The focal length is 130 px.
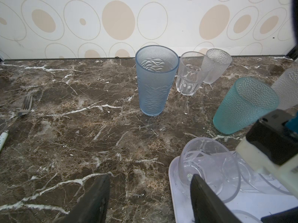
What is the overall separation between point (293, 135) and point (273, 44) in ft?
2.197

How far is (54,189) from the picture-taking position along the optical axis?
231 mm

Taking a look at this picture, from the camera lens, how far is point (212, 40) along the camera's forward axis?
0.498 m

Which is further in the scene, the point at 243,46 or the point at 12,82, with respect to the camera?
the point at 243,46

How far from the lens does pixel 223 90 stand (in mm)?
402

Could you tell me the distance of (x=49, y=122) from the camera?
304 millimetres

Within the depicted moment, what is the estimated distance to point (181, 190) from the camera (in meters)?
0.236

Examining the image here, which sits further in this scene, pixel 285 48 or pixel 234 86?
pixel 285 48

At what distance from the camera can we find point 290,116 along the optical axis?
4.72 inches

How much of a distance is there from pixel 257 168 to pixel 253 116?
0.155m

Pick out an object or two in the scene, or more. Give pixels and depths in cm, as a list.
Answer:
- white handle (1, 142): 26.0 cm

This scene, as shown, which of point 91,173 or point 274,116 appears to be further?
point 91,173

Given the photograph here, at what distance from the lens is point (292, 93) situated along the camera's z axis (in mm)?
298

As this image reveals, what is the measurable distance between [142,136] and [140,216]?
140 mm

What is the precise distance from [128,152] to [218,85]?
35.0cm

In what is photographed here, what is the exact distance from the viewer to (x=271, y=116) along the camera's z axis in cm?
12.0

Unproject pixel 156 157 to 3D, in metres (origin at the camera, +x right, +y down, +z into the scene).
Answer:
(0.016, 0.093, 0.273)

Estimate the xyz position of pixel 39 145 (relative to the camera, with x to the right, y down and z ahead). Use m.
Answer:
(-0.238, 0.069, 0.273)
